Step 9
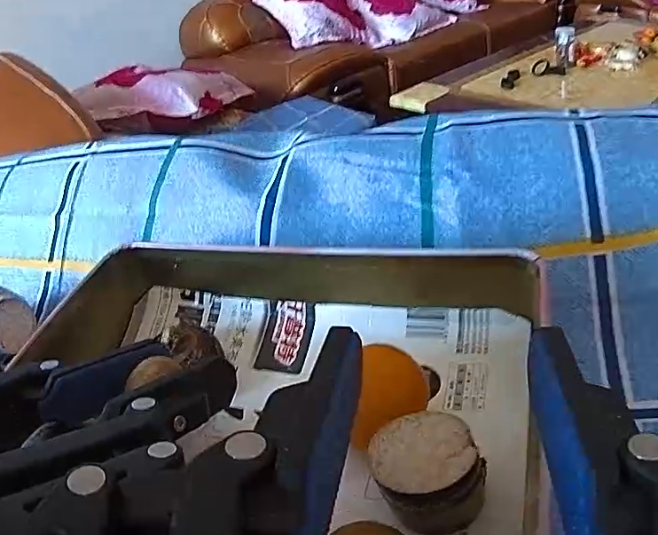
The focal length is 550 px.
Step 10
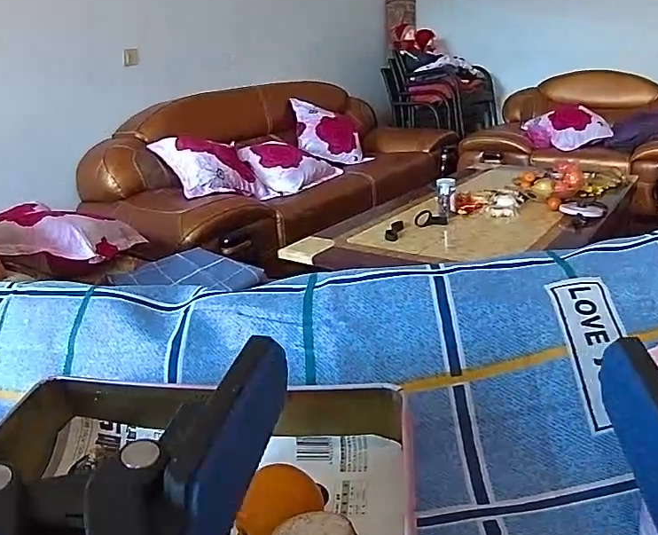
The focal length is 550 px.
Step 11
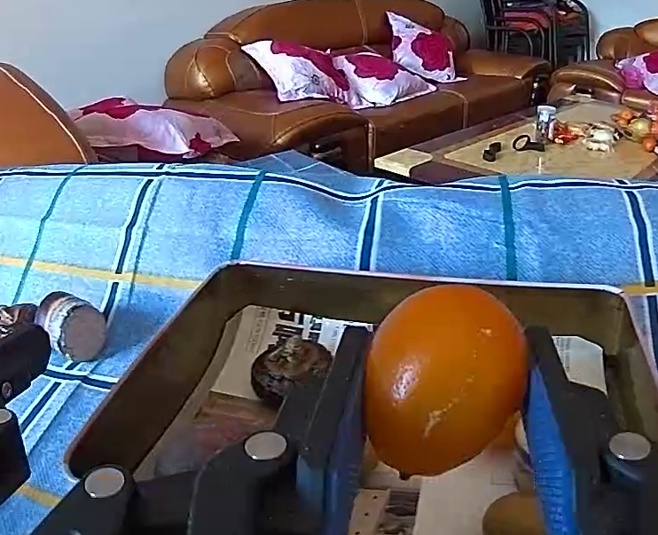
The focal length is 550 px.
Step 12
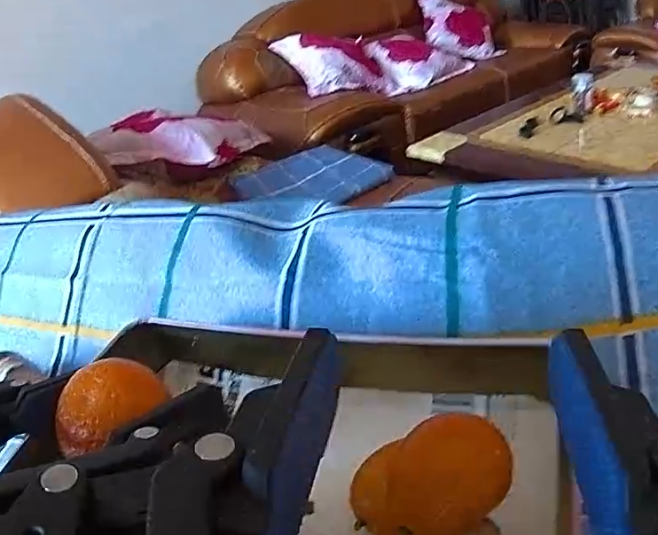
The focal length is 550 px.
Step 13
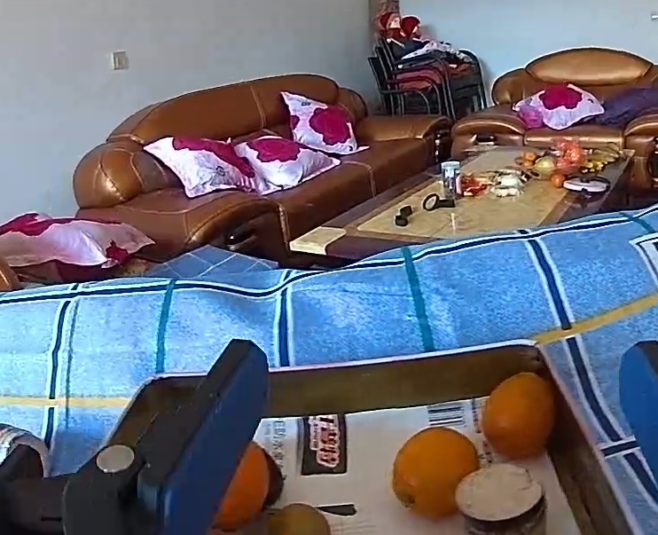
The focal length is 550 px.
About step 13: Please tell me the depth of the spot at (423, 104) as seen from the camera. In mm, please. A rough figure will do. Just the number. 3756
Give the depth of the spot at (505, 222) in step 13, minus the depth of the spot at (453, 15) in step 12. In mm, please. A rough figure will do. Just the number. -1271
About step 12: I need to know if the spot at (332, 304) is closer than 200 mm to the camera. No.
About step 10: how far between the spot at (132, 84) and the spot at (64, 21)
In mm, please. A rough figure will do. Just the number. 518
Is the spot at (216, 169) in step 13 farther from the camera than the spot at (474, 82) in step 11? No.
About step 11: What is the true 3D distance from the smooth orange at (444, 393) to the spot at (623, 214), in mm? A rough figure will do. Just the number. 241
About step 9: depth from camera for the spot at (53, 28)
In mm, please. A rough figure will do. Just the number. 2000
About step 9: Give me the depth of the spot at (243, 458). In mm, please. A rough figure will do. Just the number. 81
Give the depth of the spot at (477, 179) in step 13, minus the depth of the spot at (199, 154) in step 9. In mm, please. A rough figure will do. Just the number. 1512
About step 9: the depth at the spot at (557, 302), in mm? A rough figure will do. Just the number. 217
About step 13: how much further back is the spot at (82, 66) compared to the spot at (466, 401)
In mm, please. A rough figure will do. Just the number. 2093
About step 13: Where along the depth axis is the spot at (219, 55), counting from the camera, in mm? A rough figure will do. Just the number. 3051
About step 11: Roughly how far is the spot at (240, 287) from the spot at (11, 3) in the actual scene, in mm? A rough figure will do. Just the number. 2294
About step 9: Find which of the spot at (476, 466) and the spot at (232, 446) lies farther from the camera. spot at (476, 466)
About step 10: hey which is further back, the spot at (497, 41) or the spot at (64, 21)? spot at (497, 41)
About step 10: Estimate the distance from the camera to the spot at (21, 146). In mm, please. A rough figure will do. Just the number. 2204
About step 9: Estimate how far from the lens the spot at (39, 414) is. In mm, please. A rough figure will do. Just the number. 153
